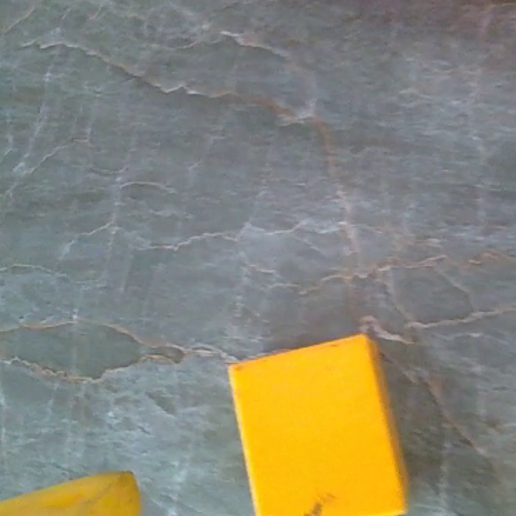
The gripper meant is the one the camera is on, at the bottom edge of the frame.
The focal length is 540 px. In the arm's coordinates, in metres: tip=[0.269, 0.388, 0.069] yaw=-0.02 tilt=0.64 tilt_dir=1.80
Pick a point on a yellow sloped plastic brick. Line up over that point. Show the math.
Yellow sloped plastic brick: pixel (319, 432)
Where the gripper would land: (357, 479)
Gap right in the picture ≈ -0.008 m
Gap up in the picture ≈ 0.010 m
Picture right, in the arm's axes = (cos(yaw), sin(yaw)) = (cos(-0.02), sin(-0.02)) = (1.000, -0.020)
Picture up, in the arm's axes = (-sin(yaw), cos(yaw)) = (0.020, 1.000)
Move = gap right · picture right + gap up · picture up = -0.008 · (1.000, -0.020) + 0.010 · (0.020, 1.000) = (-0.008, 0.010) m
Target = tip + move = (0.269, 0.388) + (-0.008, 0.010) = (0.261, 0.398) m
Distance to move = √((-0.008)² + 0.010²) = 0.013 m
Lined up to begin with (within 0.02 m)? 0.013 < 0.02, so yes
